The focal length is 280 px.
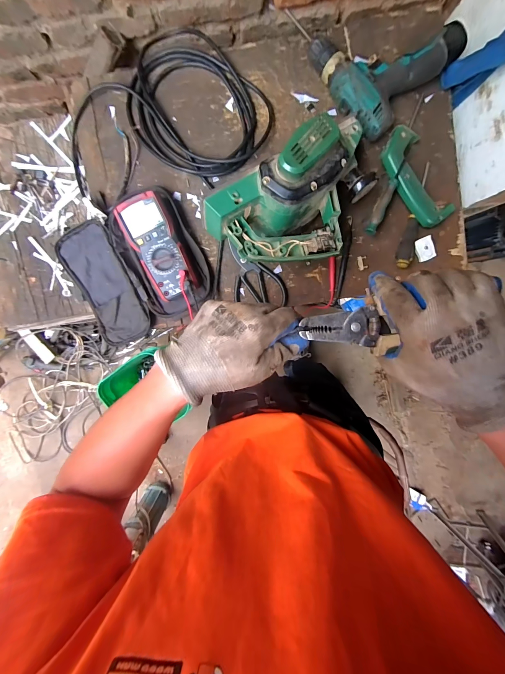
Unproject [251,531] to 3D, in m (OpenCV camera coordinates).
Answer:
(-0.001, 0.172, 0.255)

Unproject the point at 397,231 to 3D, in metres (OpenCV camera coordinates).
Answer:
(0.257, -0.189, 0.498)

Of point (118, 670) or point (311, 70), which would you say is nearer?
point (118, 670)

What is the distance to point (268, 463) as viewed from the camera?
0.34m

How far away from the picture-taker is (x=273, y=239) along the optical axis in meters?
0.40

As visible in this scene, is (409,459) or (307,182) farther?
(409,459)

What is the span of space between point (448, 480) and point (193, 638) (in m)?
1.32

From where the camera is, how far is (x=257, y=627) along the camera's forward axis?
0.18 metres

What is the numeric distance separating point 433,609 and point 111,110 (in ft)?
2.39

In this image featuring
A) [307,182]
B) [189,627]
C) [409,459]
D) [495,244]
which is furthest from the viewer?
[409,459]

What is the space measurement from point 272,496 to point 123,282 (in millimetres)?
413

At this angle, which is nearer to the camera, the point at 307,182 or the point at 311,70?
the point at 307,182

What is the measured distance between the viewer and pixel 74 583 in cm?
20.9

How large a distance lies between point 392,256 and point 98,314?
0.54 meters

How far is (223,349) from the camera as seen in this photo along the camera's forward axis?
232mm

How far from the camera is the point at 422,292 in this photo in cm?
23.3

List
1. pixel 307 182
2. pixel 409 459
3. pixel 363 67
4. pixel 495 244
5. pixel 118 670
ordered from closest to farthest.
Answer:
1. pixel 118 670
2. pixel 307 182
3. pixel 363 67
4. pixel 495 244
5. pixel 409 459

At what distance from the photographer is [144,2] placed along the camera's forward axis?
1.617ft

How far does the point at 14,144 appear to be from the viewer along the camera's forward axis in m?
0.46

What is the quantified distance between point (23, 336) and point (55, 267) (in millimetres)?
872

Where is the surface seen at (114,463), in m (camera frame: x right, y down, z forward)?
(-0.131, 0.119, 0.268)

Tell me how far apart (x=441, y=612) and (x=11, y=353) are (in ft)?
5.15

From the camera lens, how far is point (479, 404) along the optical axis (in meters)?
0.23
